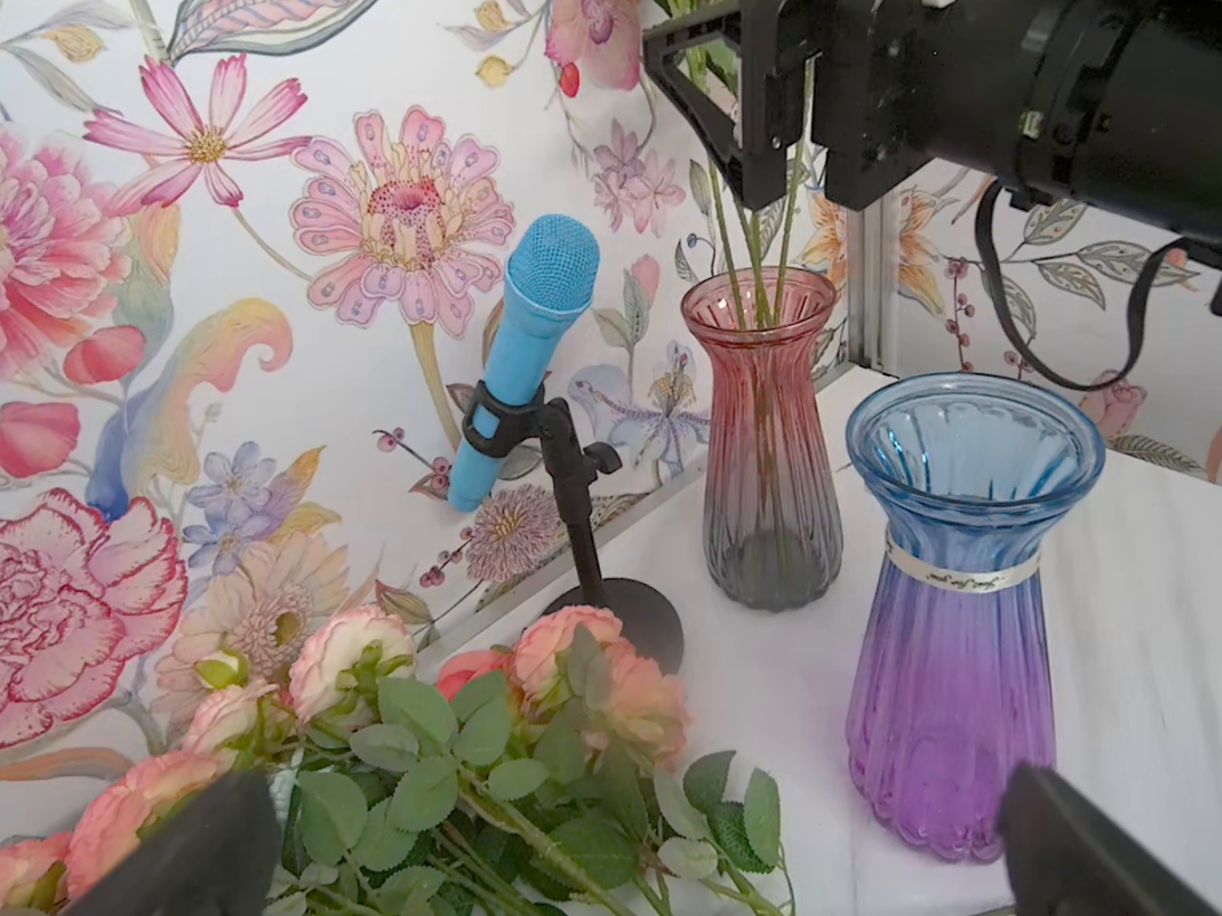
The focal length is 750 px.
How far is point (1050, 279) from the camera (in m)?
0.70
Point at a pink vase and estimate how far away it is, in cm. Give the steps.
Pixel: (763, 432)
Endpoints: (758, 269), (766, 610)
Size in the image = √((766 - 758)² + (610 - 269)²) = 341 px
Actual size ≈ 22.4 cm
Distance = focal length × actual size / size in the image = 750 × 22.4 / 341 = 49.3 cm
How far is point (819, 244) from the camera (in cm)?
78.4
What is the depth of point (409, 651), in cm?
46.6
